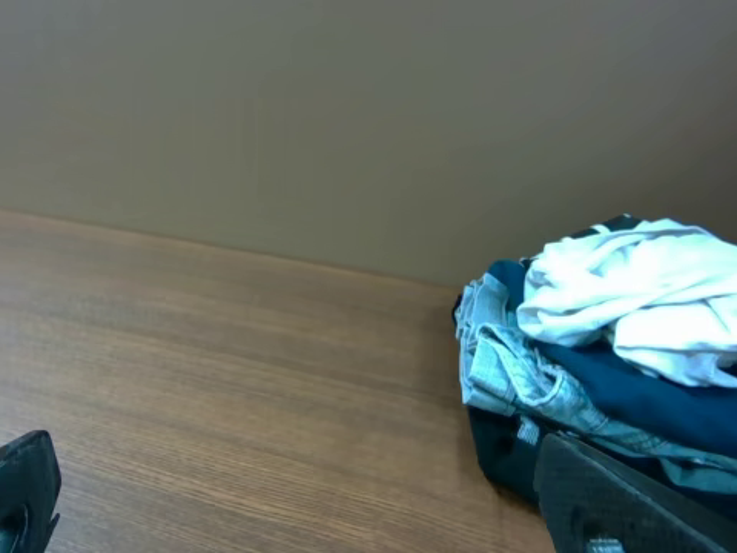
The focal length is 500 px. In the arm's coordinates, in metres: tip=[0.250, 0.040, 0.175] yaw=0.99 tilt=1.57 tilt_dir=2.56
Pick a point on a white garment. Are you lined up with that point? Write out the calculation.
White garment: pixel (697, 301)
Spot straight below the gripper: below the picture
Error right in the picture: about 0.266 m
Error up in the picture: about 0.224 m
Picture right, in the arm's axes = (cos(yaw), sin(yaw)) = (cos(0.99), sin(0.99)) = (0.549, 0.836)
Picture up, in the arm's axes = (-sin(yaw), cos(yaw)) = (-0.836, 0.549)
Move = error right * picture right + error up * picture up = 0.266 * (0.549, 0.836) + 0.224 * (-0.836, 0.549) = (-0.041, 0.345) m
New position = tip + move = (0.250, 0.040) + (-0.041, 0.345) = (0.209, 0.385) m
Length of the move = sqrt((-0.041)^2 + 0.345^2) = 0.347 m
Lined up (within 0.02 m)? 0.347 >= 0.02, so no
